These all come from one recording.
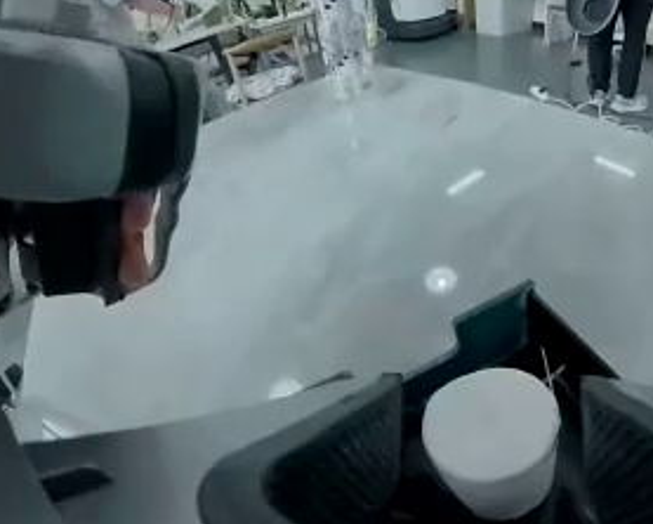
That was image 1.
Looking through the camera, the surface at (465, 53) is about 2.93 m away.
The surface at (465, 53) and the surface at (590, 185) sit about 3.45 m from each other.
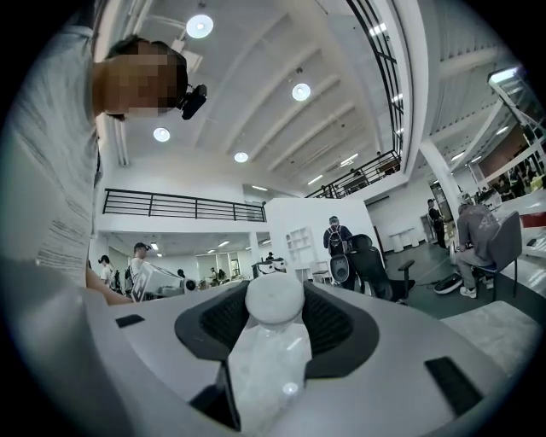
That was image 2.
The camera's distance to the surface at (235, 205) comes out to 5.43 m.
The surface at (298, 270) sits 4.18 m from the camera.
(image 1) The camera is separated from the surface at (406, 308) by 0.26 m.
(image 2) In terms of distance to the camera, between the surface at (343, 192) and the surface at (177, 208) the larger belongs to the surface at (343, 192).
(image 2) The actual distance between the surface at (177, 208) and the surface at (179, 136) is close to 3.10 m.
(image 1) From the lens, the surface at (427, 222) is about 0.31 m away.
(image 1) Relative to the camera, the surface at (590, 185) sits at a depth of 0.27 m.
